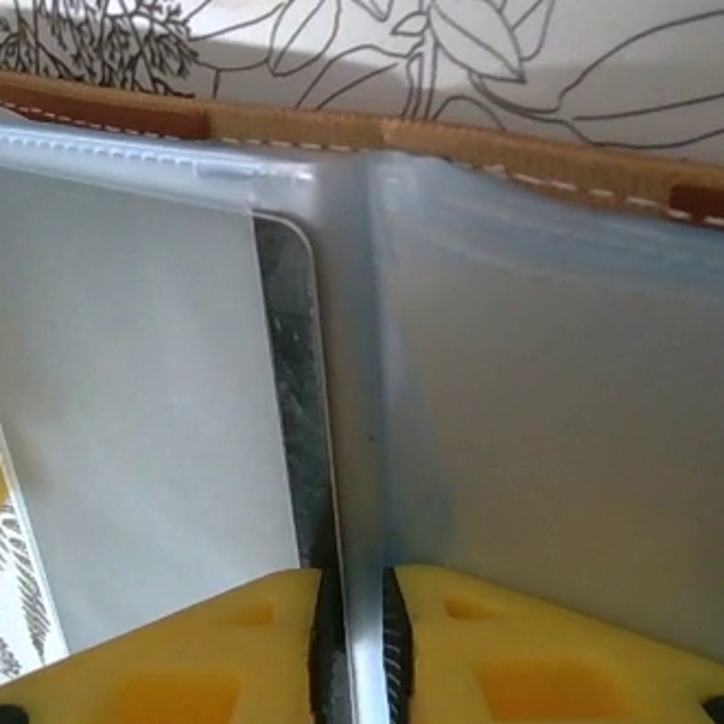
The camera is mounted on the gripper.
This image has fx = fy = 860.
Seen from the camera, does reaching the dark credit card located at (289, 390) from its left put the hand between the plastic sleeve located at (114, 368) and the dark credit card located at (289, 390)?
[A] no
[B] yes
[B] yes
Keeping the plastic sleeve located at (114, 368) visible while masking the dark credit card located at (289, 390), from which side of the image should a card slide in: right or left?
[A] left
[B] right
[B] right
